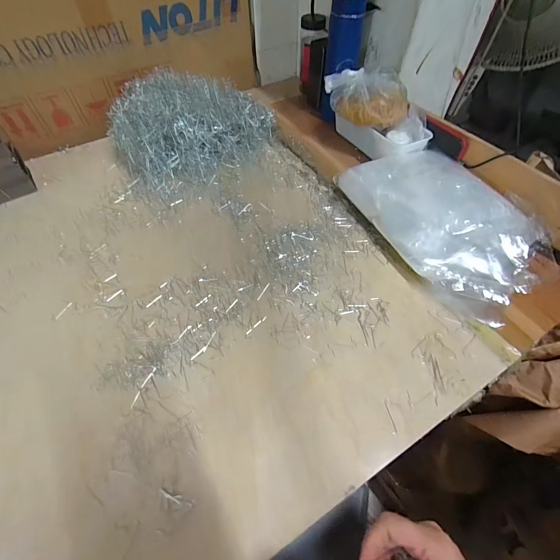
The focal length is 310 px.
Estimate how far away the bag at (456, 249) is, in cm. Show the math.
Edge pixels: (374, 160), (524, 292)
Real size ≈ 31.8 cm
Size in the image = √((524 − 374)² + (292 − 160)²) = 200 px
Distance from the camera = focal length × real size ÷ size in the image = 310 × 31.8 ÷ 200 = 49.3 cm
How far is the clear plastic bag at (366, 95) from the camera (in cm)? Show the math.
Edge pixels: (325, 90), (406, 90)
Real size ≈ 15.0 cm
Size in the image = 406 − 325 = 81 px
Distance from the camera = focal length × real size ÷ size in the image = 310 × 15.0 ÷ 81 = 57.4 cm
